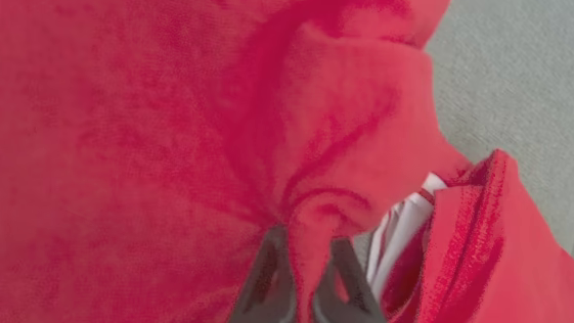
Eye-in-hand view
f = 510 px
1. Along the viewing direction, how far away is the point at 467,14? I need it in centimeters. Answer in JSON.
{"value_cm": 26.7}
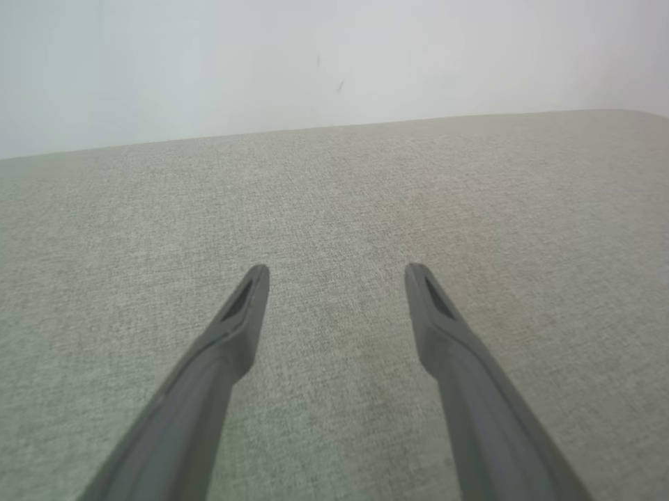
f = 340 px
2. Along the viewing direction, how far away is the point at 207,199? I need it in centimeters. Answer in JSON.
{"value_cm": 21.8}
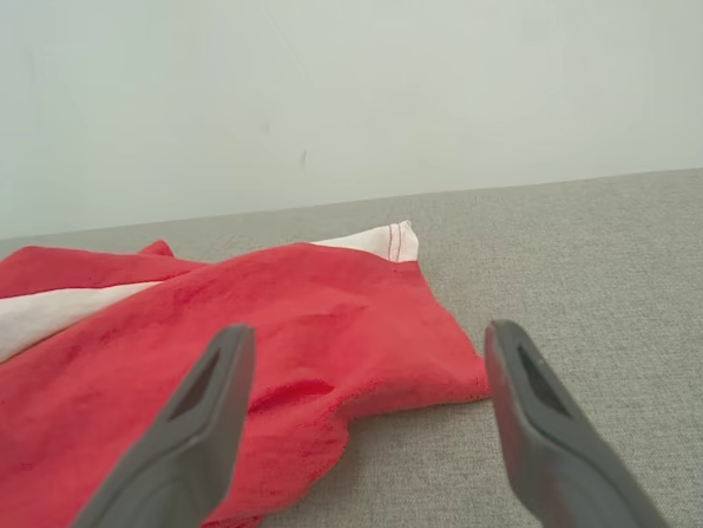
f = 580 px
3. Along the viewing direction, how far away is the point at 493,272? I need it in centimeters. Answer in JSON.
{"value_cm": 33.1}
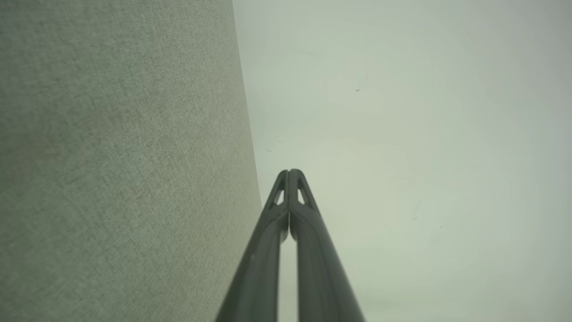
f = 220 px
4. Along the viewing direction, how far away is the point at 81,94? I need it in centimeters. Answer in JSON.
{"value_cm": 12.7}
